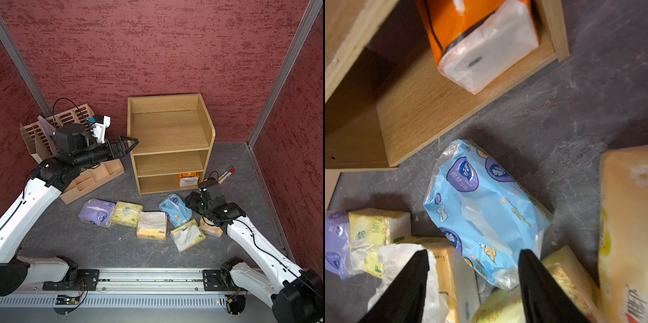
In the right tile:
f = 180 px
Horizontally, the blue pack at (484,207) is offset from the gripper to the right.
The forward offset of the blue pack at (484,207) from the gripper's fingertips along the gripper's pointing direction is 8.9 cm.
